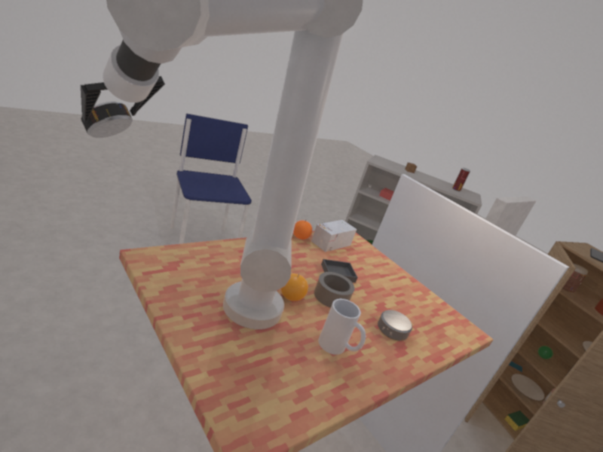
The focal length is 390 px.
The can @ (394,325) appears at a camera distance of 1.0 metres.
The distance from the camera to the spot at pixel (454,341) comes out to 1.1 metres.
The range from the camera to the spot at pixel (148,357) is 1.8 metres.
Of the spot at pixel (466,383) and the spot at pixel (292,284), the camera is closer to the spot at pixel (292,284).
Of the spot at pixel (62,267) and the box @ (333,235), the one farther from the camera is the spot at pixel (62,267).
